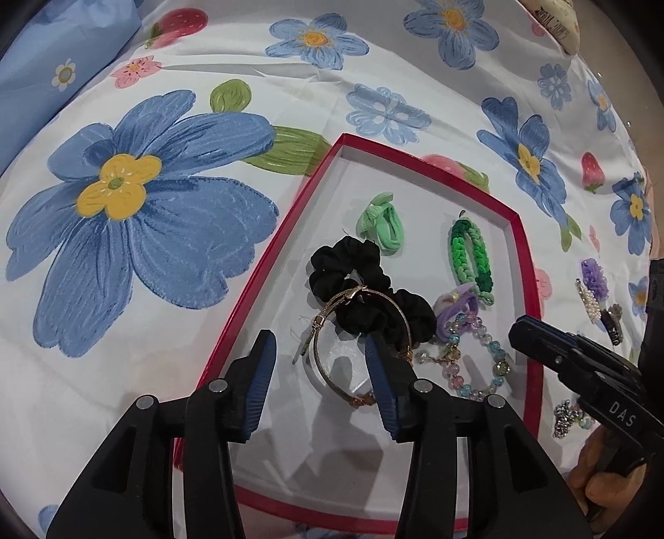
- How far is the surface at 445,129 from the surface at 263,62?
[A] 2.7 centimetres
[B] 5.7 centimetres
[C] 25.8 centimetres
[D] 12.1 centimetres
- C
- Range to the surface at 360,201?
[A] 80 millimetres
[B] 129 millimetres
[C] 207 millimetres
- C
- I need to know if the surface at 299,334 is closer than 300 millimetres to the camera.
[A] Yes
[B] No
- A
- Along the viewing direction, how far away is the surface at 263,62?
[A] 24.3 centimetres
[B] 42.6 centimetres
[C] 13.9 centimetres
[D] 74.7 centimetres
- A
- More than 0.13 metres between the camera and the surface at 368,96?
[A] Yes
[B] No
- A
